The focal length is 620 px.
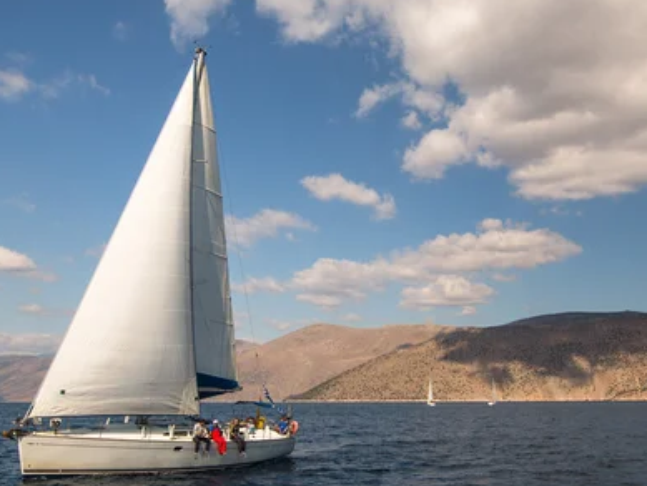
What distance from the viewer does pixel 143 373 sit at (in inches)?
1276

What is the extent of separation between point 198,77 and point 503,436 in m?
47.1

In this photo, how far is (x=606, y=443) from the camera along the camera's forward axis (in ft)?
173

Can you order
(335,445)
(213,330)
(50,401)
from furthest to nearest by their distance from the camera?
(335,445)
(213,330)
(50,401)

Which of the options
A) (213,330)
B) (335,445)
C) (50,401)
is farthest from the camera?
(335,445)

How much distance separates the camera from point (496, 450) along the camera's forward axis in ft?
161

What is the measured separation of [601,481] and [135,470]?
2411 cm

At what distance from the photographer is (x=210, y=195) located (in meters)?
37.1

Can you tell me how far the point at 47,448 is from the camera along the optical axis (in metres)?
30.4

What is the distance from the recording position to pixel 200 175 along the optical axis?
1433 inches

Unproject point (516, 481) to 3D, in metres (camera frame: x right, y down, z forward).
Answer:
(10.32, 12.77, 32.69)

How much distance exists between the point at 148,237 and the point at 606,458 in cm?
3347

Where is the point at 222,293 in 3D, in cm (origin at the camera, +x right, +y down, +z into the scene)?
(-596, 301, 3729)

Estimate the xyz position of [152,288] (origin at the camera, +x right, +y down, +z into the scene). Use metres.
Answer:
(-8.87, 2.38, 33.03)

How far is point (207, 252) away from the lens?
36.5 m

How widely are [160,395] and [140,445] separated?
2656 millimetres

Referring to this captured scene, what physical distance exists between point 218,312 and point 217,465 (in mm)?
8488

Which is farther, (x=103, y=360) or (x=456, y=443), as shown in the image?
(x=456, y=443)

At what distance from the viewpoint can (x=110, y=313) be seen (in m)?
32.1

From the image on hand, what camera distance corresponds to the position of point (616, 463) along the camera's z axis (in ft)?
128

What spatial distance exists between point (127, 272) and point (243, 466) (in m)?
13.2

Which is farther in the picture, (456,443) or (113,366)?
(456,443)

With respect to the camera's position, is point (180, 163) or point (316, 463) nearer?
point (180, 163)
